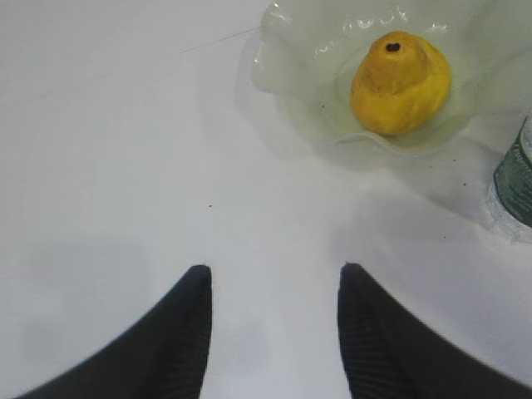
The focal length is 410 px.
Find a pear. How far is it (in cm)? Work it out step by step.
Pixel: (400, 81)
Edge pixels: (359, 66), (441, 106)
Size in pixels = sqrt((441 - 359)^2 + (106 - 66)^2) = 91 px
Real size: about 6.7 cm
Distance = focal length * real size / size in pixels = 410 * 6.7 / 91 = 30.2 cm
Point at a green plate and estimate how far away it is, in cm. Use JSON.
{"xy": [298, 58], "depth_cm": 36.7}
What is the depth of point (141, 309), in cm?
31.2
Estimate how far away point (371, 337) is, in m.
0.087
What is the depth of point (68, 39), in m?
0.491
